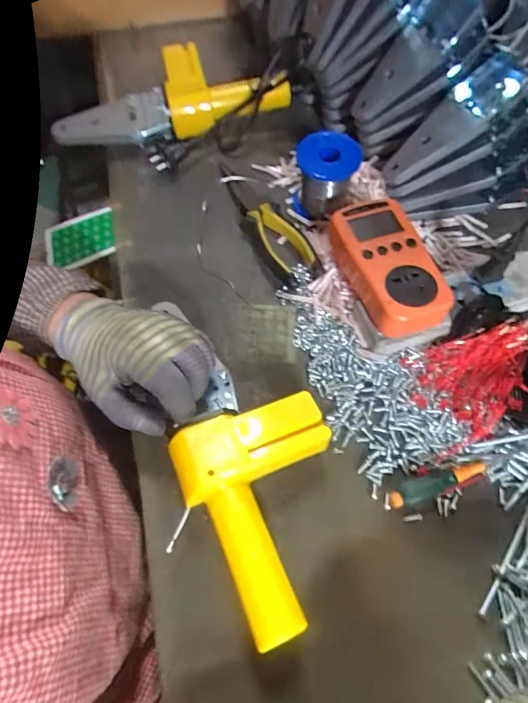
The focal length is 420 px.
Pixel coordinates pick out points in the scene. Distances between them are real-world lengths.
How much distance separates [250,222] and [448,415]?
267 mm

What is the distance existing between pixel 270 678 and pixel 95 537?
0.492 feet

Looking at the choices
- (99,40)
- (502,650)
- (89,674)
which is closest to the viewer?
(89,674)

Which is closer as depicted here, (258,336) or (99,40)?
(258,336)

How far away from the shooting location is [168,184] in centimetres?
47.8

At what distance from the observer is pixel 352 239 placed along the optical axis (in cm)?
35.6

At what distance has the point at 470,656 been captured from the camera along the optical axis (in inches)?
10.89

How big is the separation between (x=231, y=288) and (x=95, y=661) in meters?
0.306

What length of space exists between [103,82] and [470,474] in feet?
2.079

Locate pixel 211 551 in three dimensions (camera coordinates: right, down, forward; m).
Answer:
(-0.039, 0.149, 0.309)

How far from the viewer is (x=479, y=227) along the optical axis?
0.440 meters

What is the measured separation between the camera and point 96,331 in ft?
0.990

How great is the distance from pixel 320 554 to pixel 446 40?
1.506 feet

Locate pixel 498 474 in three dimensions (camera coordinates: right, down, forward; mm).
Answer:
(184, 96, 326)

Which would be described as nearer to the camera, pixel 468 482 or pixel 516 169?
pixel 468 482

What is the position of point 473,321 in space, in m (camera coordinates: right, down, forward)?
(0.177, -0.025, 0.350)

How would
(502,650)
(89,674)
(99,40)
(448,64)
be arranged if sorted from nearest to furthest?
(89,674) < (502,650) < (448,64) < (99,40)

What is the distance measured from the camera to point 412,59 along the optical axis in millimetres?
400

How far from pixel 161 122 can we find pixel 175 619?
0.494m

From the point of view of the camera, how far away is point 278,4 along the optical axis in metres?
0.499

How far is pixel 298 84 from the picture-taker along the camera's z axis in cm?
50.9

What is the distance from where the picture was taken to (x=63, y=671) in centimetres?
22.4

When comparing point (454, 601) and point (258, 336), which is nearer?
point (454, 601)
